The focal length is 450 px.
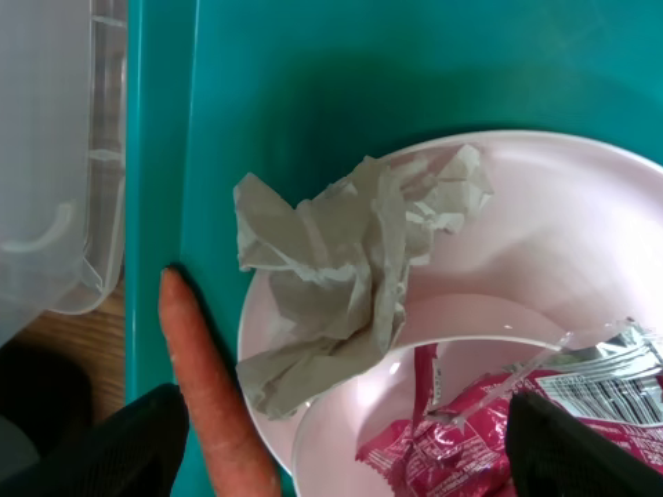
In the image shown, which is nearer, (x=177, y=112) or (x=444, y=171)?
(x=444, y=171)

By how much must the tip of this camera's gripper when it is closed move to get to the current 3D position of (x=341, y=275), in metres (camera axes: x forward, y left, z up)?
(0.017, 0.000, 0.027)

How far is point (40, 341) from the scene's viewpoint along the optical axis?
0.220m

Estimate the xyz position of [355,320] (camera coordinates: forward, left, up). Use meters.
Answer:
(0.115, -0.006, -0.019)

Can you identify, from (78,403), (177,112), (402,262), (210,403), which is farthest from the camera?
(78,403)

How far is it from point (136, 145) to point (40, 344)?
0.127 m

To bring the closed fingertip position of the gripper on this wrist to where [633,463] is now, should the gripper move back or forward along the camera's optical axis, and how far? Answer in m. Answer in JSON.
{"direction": "back", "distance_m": 0.033}

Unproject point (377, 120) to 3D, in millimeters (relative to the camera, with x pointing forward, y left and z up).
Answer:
(154, -16, 44)

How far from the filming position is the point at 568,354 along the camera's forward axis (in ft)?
0.375

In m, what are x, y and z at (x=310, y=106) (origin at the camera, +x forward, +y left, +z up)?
(0.156, 0.007, 0.049)

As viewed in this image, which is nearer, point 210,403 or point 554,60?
point 554,60

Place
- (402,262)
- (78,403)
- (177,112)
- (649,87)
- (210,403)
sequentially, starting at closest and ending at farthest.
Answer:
(402,262)
(649,87)
(177,112)
(210,403)
(78,403)

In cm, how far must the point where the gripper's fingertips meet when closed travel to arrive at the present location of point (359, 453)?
10.6

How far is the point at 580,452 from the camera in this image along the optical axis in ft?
0.219

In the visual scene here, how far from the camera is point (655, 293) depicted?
0.483 ft

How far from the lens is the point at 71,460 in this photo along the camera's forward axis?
0.063m

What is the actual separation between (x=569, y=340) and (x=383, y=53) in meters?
0.104

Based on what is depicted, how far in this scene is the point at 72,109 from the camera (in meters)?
0.168

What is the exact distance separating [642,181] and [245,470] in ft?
0.615

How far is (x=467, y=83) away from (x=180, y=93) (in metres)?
0.099

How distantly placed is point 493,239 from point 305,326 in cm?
7.5

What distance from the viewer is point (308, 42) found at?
0.487 ft

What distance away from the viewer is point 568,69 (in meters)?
0.139

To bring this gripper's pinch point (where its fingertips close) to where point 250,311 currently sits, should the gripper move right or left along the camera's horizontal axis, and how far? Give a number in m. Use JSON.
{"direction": "left", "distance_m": 0.032}

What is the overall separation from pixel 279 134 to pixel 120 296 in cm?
10.7

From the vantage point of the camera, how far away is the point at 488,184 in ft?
0.444
